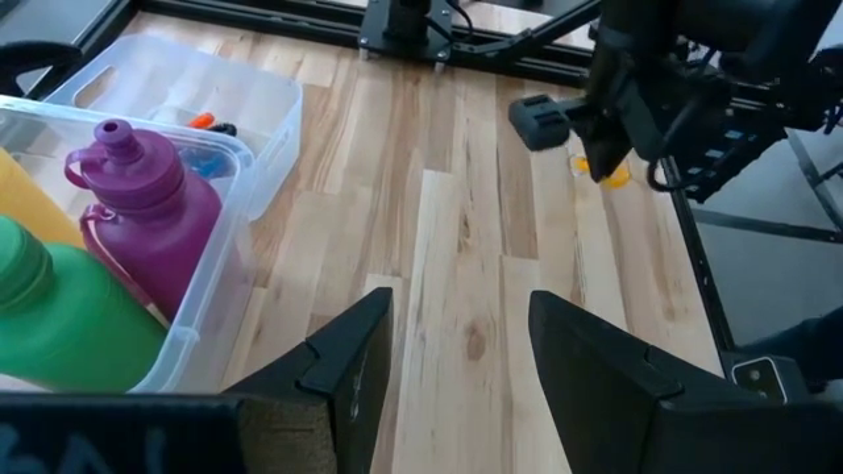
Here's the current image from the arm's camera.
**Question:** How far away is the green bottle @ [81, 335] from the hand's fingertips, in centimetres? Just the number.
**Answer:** 23.3

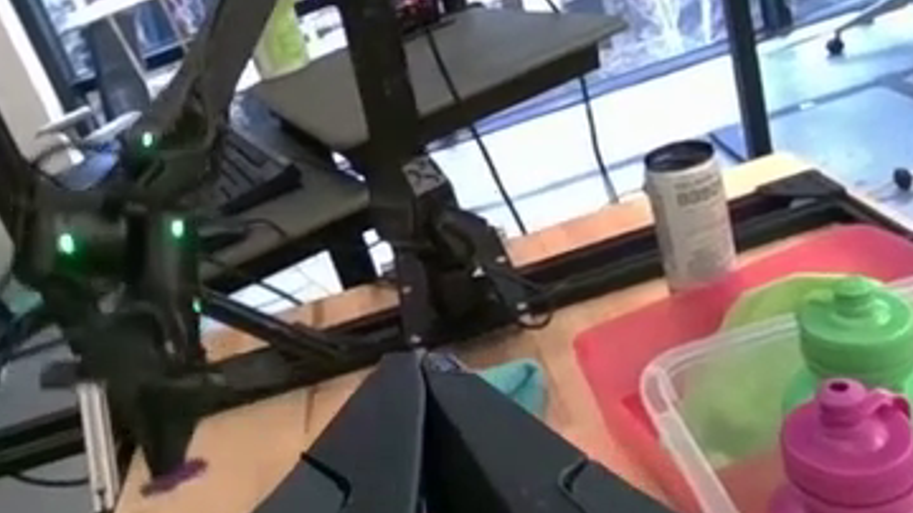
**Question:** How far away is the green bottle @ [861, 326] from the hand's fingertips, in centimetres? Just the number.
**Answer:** 33.4

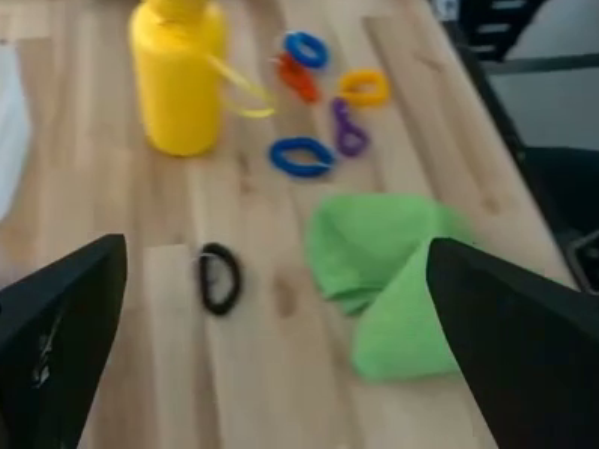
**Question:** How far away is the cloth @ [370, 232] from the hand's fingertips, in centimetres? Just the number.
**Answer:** 28.3

